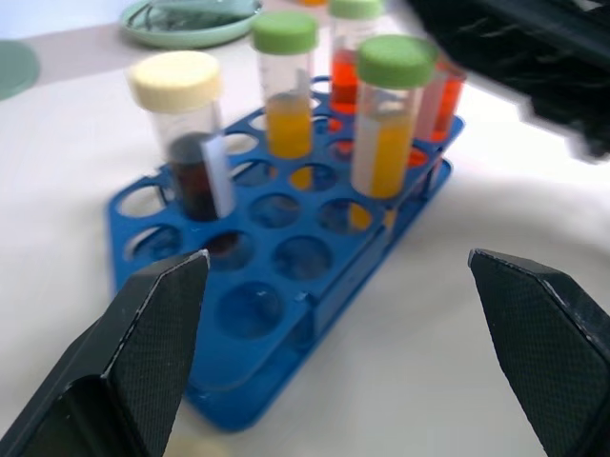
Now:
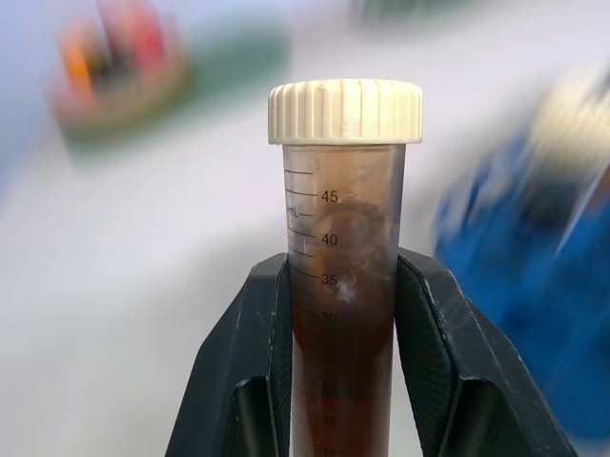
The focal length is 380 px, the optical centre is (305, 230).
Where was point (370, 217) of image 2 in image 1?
moved
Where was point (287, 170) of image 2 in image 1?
moved
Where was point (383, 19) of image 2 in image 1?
[149, 49]
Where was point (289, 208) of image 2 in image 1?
moved
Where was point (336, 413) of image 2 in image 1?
moved
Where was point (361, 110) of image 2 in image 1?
moved
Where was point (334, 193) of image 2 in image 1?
moved
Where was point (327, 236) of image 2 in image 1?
moved
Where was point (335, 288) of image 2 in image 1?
moved
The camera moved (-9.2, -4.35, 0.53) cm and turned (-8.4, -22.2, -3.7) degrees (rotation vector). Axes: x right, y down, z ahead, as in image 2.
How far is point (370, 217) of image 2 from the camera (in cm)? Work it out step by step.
In image 1: it moved, so can't triangulate
Depth by eye ≈ 7.7 cm
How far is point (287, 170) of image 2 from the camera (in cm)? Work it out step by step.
In image 1: it moved, so can't triangulate
Depth by eye ≈ 8.3 cm
